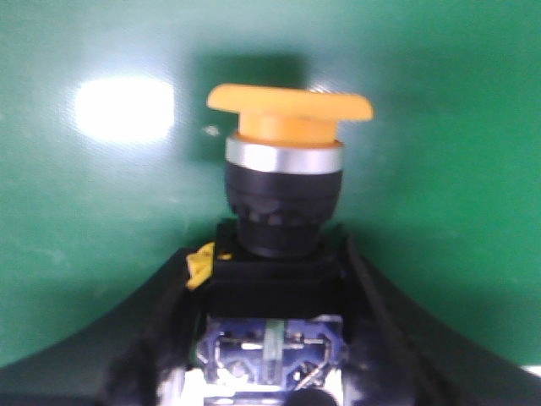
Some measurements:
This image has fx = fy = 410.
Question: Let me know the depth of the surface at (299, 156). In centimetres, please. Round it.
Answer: 9

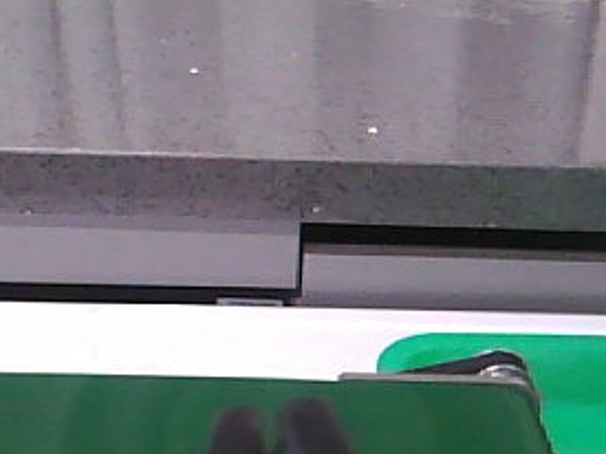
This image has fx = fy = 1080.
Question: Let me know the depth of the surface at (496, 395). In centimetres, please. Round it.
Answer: 43

